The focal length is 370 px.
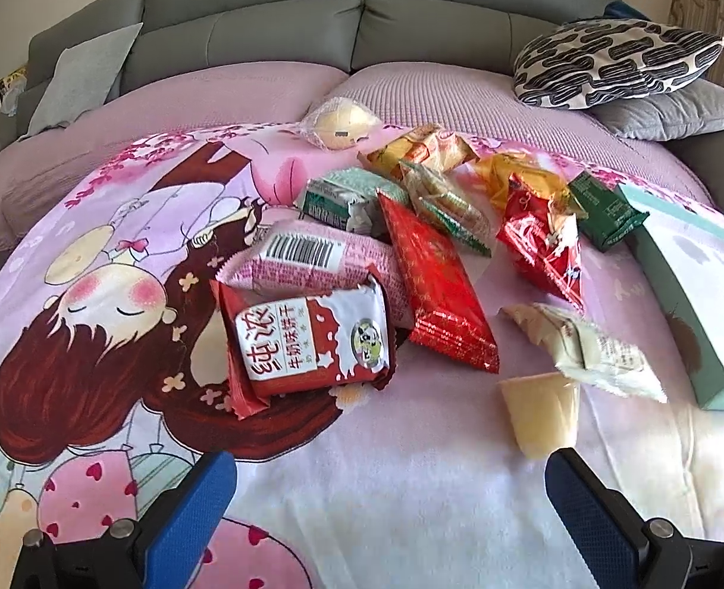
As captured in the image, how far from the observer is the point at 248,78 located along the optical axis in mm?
682

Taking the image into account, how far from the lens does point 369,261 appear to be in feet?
0.593

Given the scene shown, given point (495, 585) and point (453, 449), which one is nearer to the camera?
point (495, 585)

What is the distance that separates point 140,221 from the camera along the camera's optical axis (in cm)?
24.3

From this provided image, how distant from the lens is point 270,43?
0.809m

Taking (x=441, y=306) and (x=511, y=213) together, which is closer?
(x=441, y=306)

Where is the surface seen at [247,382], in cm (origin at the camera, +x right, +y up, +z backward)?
(-5.1, -3.7, -15.1)

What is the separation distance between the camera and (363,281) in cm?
17.0

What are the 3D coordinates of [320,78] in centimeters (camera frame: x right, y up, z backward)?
(-10.1, 49.5, -72.8)

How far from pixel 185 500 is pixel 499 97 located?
2.082 ft

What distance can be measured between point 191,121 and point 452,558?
2.061 ft

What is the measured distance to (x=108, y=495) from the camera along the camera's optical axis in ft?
0.385

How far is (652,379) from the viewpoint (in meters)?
0.124

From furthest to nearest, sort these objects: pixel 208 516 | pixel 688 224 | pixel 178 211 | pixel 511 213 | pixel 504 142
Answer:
1. pixel 504 142
2. pixel 688 224
3. pixel 178 211
4. pixel 511 213
5. pixel 208 516

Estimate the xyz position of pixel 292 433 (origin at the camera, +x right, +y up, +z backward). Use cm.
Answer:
(-3.1, -5.9, -14.8)

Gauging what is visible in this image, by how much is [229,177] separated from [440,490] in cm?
28.1

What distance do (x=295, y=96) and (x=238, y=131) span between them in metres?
0.273

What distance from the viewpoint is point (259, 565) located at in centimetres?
10.6

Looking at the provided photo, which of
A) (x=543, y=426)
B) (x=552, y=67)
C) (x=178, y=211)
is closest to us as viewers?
(x=543, y=426)

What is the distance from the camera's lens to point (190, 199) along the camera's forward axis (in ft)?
0.864

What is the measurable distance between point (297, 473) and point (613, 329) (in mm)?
202

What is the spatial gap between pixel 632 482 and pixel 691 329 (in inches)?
4.62

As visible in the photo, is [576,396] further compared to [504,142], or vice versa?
[504,142]
